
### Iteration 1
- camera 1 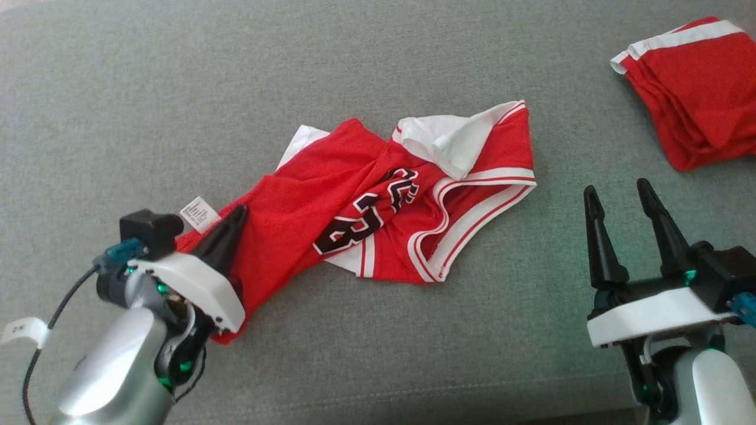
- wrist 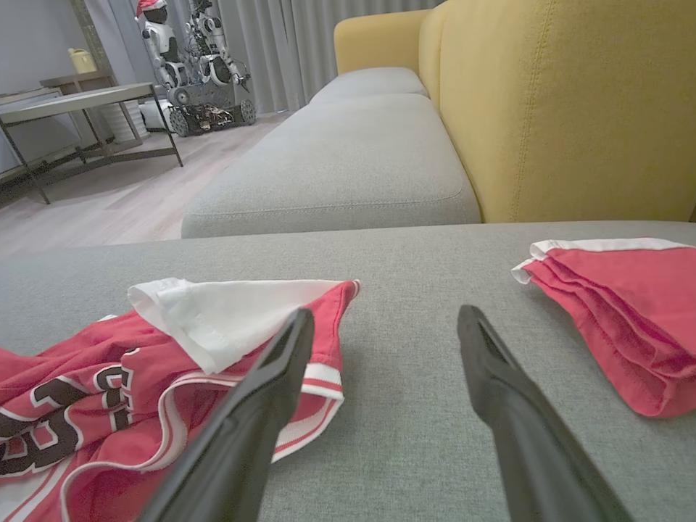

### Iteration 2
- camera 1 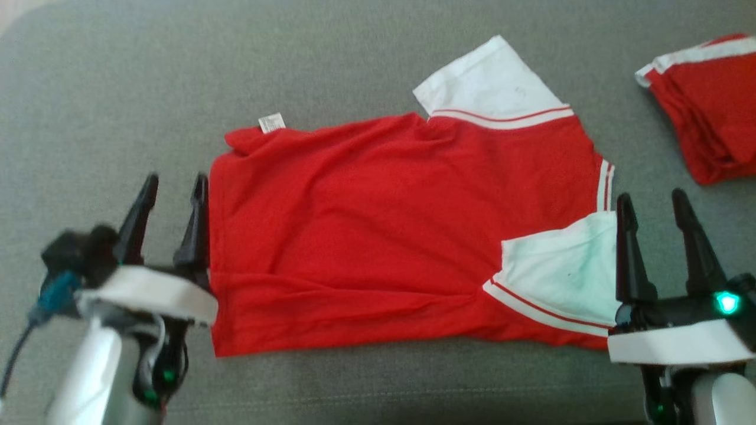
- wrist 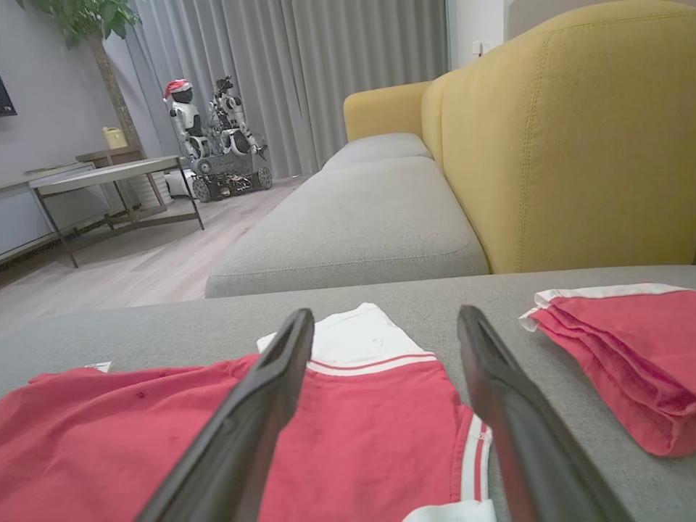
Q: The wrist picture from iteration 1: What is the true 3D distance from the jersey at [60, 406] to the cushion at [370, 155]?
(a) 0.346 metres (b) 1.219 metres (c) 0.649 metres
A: c
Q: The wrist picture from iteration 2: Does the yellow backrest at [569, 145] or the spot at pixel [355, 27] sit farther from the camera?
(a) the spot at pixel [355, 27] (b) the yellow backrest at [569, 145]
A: a
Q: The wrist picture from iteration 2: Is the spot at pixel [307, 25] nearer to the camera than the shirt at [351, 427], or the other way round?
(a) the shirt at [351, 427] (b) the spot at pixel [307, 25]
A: a
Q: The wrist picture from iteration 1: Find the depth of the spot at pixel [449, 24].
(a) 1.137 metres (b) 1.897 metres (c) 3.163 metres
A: a
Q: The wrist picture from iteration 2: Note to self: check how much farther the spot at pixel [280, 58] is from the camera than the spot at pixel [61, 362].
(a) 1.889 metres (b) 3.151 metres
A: b
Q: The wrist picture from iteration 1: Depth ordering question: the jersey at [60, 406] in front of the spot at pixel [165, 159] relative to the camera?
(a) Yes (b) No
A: a
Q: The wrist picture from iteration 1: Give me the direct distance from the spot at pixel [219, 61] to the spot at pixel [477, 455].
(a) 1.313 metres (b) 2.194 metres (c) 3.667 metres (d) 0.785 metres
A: c
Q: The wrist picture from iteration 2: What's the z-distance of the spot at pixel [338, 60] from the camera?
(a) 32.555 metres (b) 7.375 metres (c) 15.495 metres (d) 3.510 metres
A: d
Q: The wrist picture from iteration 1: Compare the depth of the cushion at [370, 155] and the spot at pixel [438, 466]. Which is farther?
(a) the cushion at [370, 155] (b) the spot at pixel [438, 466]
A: a
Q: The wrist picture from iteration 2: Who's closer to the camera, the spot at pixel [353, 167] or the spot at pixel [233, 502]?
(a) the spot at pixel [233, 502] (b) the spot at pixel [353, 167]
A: a
